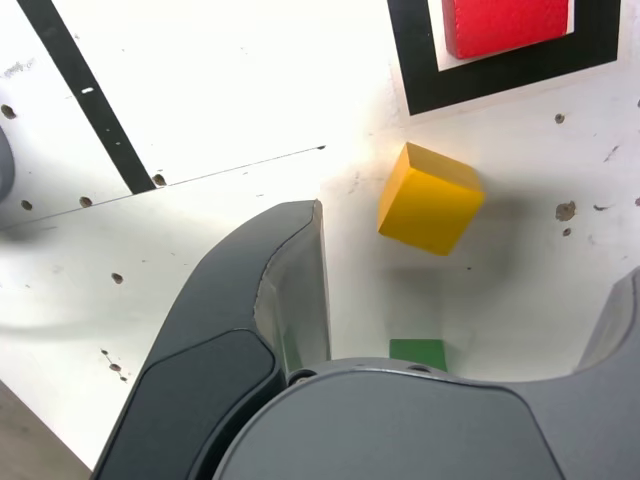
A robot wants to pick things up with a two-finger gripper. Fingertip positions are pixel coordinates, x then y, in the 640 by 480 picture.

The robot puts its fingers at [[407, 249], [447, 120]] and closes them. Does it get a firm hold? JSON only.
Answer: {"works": true}

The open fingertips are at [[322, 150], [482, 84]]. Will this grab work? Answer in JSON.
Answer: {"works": false, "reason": "slips"}

